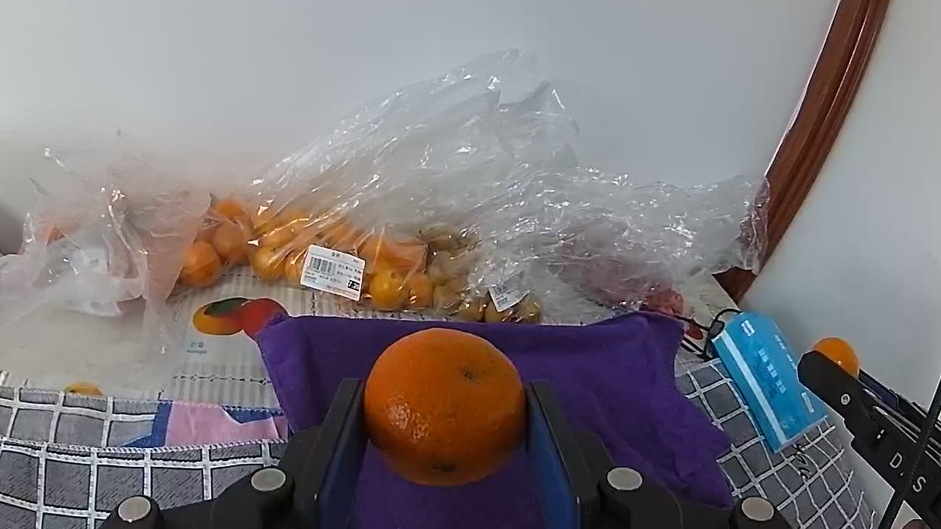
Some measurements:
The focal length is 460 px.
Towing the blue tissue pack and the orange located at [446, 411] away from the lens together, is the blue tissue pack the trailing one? no
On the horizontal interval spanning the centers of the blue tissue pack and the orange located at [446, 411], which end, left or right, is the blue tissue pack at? right
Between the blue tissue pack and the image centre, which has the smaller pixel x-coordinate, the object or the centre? the centre
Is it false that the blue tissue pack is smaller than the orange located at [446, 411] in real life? yes
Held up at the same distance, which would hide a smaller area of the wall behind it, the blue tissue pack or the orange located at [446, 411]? the orange
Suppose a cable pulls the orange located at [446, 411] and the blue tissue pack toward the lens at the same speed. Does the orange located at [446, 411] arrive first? yes
